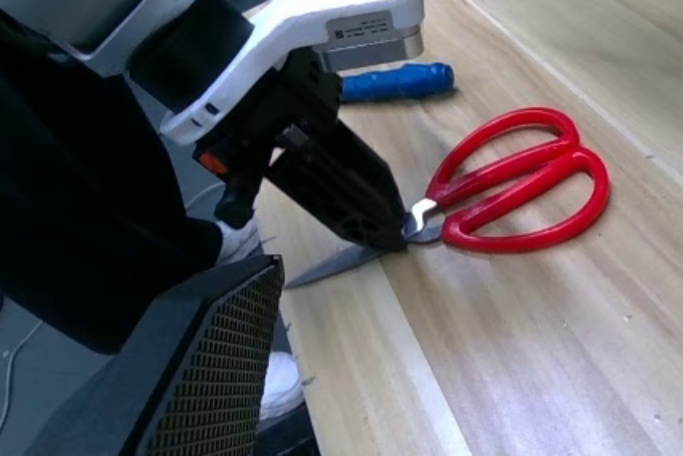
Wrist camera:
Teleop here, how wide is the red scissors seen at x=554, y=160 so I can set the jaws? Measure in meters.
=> Maybe 0.093 meters.
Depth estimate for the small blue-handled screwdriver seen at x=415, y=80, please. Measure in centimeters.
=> I'd say 38.8 centimeters.
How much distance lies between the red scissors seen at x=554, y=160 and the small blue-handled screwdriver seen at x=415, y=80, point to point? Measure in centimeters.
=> The distance is about 11.2 centimeters.
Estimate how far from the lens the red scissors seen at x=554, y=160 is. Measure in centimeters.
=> I'd say 32.3 centimeters.
